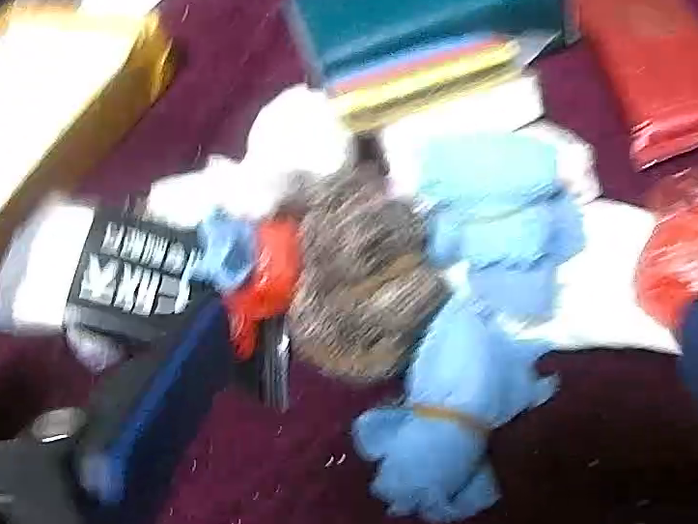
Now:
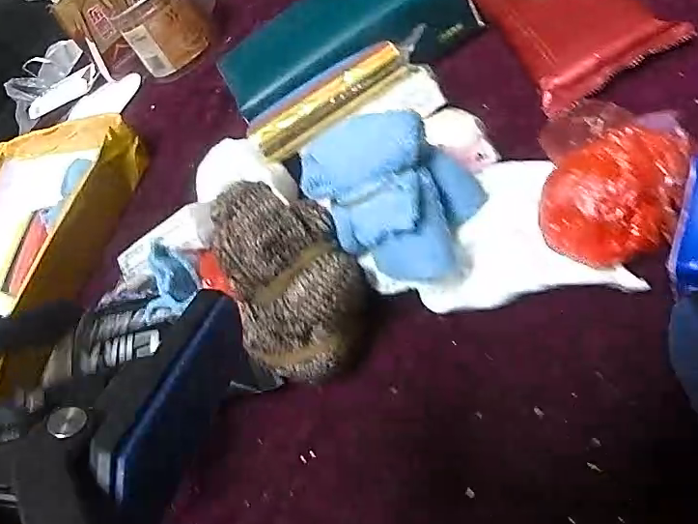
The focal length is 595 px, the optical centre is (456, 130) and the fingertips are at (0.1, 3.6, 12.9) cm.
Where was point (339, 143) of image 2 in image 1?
[468, 151]
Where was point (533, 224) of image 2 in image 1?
[628, 279]
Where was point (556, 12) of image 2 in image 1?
[661, 57]
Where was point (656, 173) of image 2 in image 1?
out of view
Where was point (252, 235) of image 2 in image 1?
[354, 233]
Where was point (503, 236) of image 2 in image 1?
[595, 283]
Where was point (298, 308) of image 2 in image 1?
[379, 315]
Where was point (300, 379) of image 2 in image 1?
[344, 383]
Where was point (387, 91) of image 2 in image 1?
[488, 89]
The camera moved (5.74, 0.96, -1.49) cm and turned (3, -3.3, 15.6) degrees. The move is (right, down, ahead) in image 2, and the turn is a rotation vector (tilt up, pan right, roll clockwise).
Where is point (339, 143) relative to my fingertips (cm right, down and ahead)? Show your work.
Match in image 1: (468, 151)
Lens distortion: small
With the camera's turn undone = (468, 151) rotated by (-3, 3.3, -15.6) degrees = (512, 173)
Parallax in x = 512 - 339 = 173 px
Pixels from centre = 512 - 456 = 56 px
Depth = (focal length * move right - pixels from centre * move ahead) / parallax = (595 * 5.74 - 56 * (-1.49)) / 173 = (3415.3 - (-83.44)) / 173 = 3498.74 / 173 = 20.2 cm
Right of the camera = (x - centre x) * depth / focal length = (339 - 456) * 20.2 / 595 = -4.0 cm
Down from the camera = (y - centre y) * depth / focal length = (143 - 130) * 20.2 / 595 = 0.4 cm
From the fingertips = (right, down, depth) - fingertips = (-4.0, 0.4, 20.2) - (0.1, 3.6, 12.9) = (-4.1, -3.2, 7.3) cm
If I closed now, would that point be between the fingertips? no
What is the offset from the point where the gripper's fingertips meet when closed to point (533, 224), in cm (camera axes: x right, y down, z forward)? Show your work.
Match in image 1: (628, 279)
Lens distortion: small
With the camera's turn undone = (628, 279) rotated by (-3, 3.3, -15.6) degrees = (707, 257)
Parallax in x = 707 - 533 = 174 px
Pixels from centre = 707 - 456 = 251 px
Depth = (focal length * move right - pixels from centre * move ahead) / parallax = (595 * 5.74 - 251 * (-1.49)) / 174 = (3415.3 - (-373.99)) / 174 = 3789.29 / 174 = 21.8 cm
Right of the camera = (x - centre x) * depth / focal length = (533 - 456) * 21.8 / 595 = 2.8 cm
Down from the camera = (y - centre y) * depth / focal length = (224 - 130) * 21.8 / 595 = 3.4 cm
From the fingertips = (right, down, depth) - fingertips = (2.8, 3.4, 21.8) - (0.1, 3.6, 12.9) = (2.7, -0.2, 8.9) cm
If I closed now, would that point be between the fingertips? no
